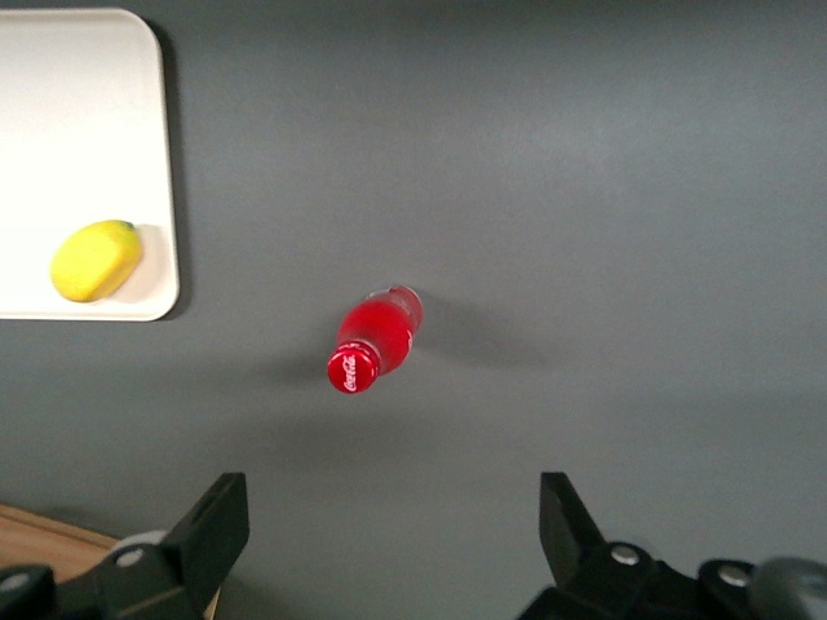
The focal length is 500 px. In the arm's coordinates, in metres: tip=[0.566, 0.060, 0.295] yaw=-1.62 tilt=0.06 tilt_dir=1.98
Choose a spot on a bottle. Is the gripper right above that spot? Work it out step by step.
Bottle: pixel (375, 339)
Going straight down, the gripper lands at: (427, 318)
Offset right in the picture ≈ -0.026 m
Offset up in the picture ≈ 0.014 m (measured parallel to the ground, though from here the point appears below the landing spot)
Picture right, in the arm's axes = (cos(yaw), sin(yaw)) = (cos(-1.62), sin(-1.62)) = (-0.049, -0.999)
Picture up, in the arm's axes = (-sin(yaw), cos(yaw)) = (0.999, -0.049)
Move = offset right × picture right + offset up × picture up = -0.026 × (-0.049, -0.999) + 0.014 × (0.999, -0.049) = (0.015, 0.025) m
Goal = tip + move = (0.566, 0.060) + (0.015, 0.025) = (0.581, 0.085) m
Distance to move = √(0.015² + 0.025²) = 0.029 m
Lined up (within 0.02 m)? 0.029 ≥ 0.02, so no
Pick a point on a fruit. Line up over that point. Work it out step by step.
Fruit: pixel (101, 252)
Going straight down, the gripper lands at: (427, 318)
Offset right in the picture ≈ -0.270 m
Offset up in the picture ≈ 0.068 m
Picture right, in the arm's axes = (cos(yaw), sin(yaw)) = (cos(-1.62), sin(-1.62)) = (-0.049, -0.999)
Picture up, in the arm's axes = (-sin(yaw), cos(yaw)) = (0.999, -0.049)
Move = offset right × picture right + offset up × picture up = -0.270 × (-0.049, -0.999) + 0.068 × (0.999, -0.049) = (0.081, 0.266) m
Goal = tip + move = (0.566, 0.060) + (0.081, 0.266) = (0.647, 0.326) m
Distance to move = √(0.081² + 0.266²) = 0.278 m
Already lined up (within 0.02 m)? 0.278 ≥ 0.02, so no
